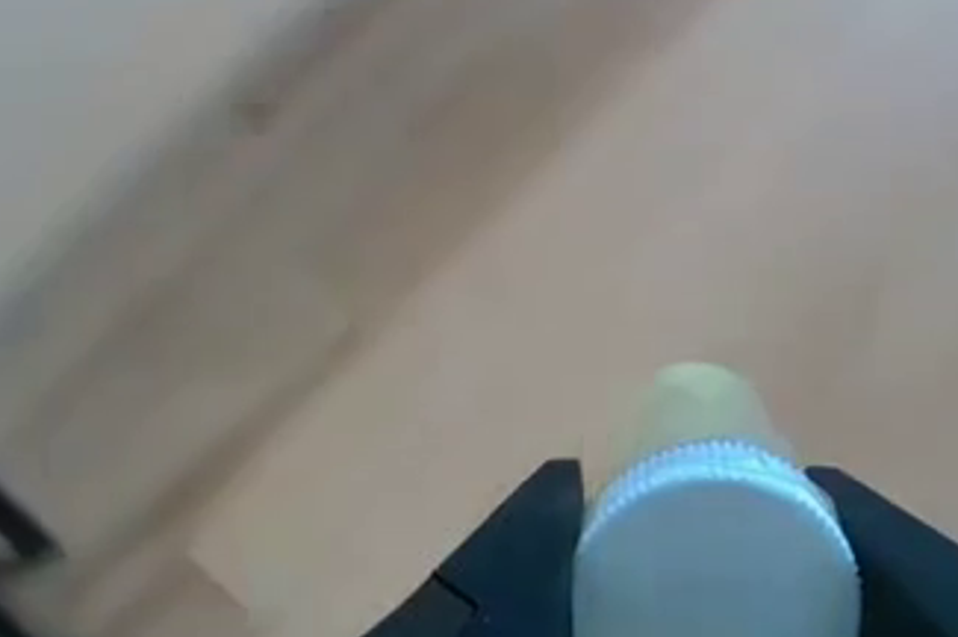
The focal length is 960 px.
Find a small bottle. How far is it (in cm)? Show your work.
Pixel: (714, 567)
Edge pixels: (576, 555), (850, 555)
Span in the image = 850 - 576 = 274 px
Real span ≈ 2.4 cm
Depth = focal length * real span / span in the image = 960 * 2.4 / 274 = 8.4 cm
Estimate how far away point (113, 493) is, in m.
0.356
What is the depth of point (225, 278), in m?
0.370
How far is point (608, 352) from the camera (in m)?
0.375
